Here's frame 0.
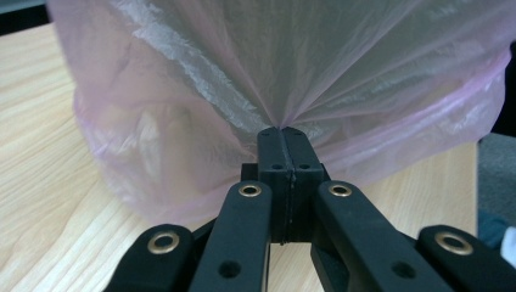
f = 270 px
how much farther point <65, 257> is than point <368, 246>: 10.8 centimeters.
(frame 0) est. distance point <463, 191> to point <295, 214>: 20.6 centimeters.
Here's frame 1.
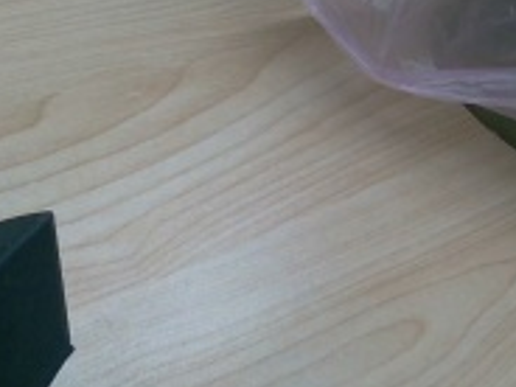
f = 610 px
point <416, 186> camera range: 20.6 centimeters.
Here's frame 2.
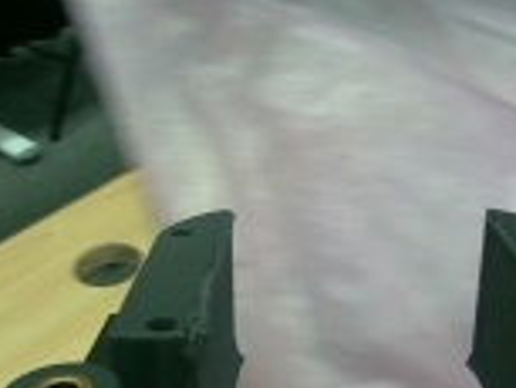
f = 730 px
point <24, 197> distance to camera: 181.1 centimeters.
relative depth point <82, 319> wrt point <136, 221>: -9.0 centimeters.
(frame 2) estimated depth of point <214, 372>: 8.5 centimeters.
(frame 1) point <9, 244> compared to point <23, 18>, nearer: Point <9, 244>.
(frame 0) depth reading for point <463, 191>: 21.8 centimeters.
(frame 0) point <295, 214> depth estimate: 8.7 centimeters.
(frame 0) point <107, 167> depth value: 21.2 centimeters.
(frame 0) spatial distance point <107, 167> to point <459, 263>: 22.7 centimeters.
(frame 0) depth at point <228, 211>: 6.6 centimeters.
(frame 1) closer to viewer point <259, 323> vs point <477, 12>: Point <259, 323>.
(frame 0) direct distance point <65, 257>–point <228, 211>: 15.7 centimeters.
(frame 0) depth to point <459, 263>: 5.2 centimeters.
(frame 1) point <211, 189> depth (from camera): 19.0 centimeters.
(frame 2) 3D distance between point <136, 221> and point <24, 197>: 132.5 centimeters.
